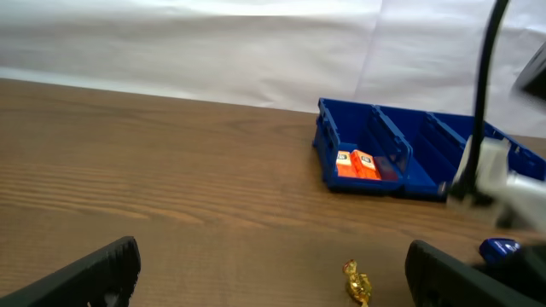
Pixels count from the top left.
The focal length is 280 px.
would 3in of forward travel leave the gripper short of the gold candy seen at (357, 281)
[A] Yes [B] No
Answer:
[A]
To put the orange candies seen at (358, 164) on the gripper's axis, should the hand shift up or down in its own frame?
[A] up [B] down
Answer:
[B]
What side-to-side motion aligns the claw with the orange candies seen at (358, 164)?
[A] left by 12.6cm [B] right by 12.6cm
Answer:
[B]
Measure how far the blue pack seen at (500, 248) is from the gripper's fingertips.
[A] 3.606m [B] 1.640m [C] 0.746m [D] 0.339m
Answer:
[D]
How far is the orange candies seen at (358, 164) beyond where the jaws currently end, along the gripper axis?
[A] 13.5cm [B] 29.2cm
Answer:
[B]
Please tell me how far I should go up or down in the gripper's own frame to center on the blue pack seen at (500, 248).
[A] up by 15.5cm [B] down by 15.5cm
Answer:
[B]
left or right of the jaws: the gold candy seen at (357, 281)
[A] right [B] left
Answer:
[A]
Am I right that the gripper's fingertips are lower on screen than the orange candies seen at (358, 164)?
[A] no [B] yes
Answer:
[B]
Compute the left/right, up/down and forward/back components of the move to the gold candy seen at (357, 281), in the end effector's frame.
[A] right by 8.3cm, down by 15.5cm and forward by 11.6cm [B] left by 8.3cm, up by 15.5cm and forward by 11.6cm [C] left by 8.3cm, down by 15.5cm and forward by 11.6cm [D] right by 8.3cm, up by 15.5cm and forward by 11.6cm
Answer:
[A]
